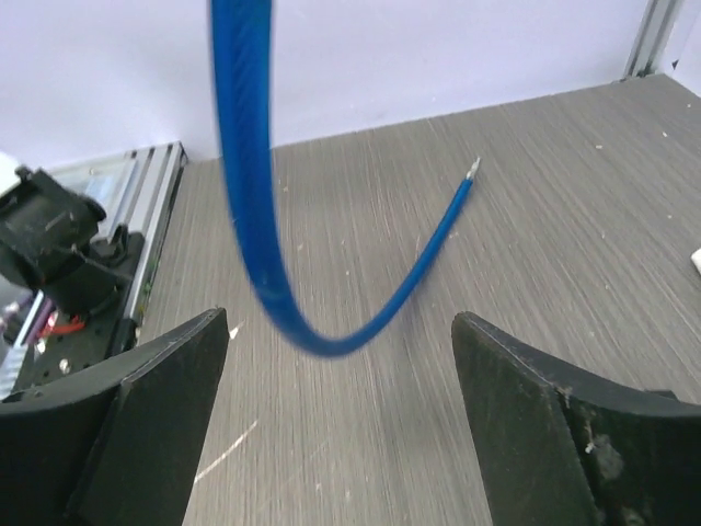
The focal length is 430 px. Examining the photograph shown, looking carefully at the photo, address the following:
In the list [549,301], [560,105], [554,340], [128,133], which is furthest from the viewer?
[128,133]

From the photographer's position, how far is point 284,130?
663 mm

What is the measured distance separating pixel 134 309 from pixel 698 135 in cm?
67.1

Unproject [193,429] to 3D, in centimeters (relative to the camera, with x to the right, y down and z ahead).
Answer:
(-4.2, 4.5, 11.8)

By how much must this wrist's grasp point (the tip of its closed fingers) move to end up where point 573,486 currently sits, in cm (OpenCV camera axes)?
(4.1, 1.9, -7.8)

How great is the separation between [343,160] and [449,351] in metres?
0.32

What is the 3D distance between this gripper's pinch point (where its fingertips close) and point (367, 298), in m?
0.27

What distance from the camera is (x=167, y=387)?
101 millimetres

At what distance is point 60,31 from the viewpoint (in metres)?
0.54

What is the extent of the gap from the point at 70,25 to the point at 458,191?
0.52m

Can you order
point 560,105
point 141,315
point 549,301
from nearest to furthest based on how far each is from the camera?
point 549,301
point 141,315
point 560,105

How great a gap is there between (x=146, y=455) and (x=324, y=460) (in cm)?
25.3

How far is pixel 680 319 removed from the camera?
1.151ft

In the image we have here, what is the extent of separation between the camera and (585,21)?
59.9 cm

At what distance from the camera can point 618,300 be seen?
0.37 m

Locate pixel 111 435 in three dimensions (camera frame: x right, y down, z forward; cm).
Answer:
(-4.2, 3.0, 7.7)

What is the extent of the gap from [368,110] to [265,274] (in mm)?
591

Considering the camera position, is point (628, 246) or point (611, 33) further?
point (611, 33)

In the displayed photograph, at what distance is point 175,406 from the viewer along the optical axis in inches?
4.17

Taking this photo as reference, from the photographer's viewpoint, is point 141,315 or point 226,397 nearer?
point 226,397

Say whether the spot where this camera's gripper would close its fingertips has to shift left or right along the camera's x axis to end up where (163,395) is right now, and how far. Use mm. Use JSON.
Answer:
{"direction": "left", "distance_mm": 40}

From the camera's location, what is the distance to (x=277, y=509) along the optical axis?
0.30m

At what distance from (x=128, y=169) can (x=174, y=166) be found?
0.07m

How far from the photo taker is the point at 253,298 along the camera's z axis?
17.30 inches

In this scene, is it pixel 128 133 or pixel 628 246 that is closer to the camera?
pixel 628 246

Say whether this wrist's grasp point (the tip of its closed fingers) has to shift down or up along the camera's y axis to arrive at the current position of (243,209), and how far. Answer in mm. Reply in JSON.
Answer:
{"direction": "up", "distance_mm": 32}

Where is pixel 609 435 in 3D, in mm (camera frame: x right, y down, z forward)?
(39, 24, 62)
